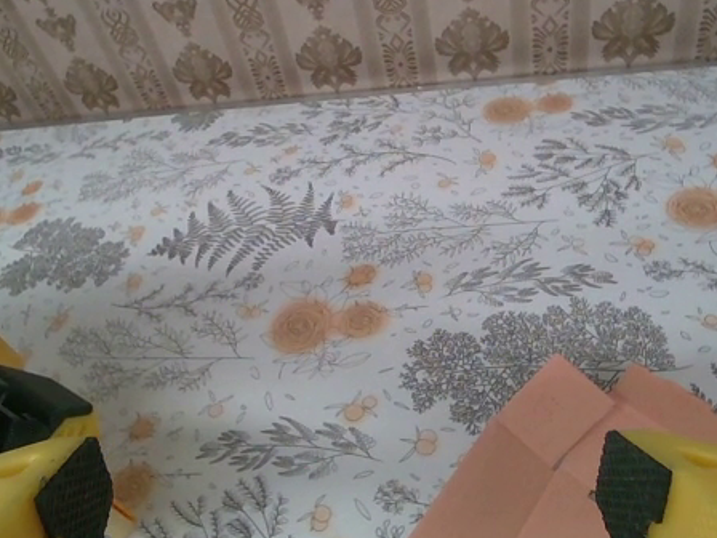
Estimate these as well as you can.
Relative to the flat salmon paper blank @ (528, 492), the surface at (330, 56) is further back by 314 millimeters.
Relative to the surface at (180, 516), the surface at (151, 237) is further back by 166 millimeters.
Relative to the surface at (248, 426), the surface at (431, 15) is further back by 177 millimeters.
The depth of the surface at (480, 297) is 415 millimeters.
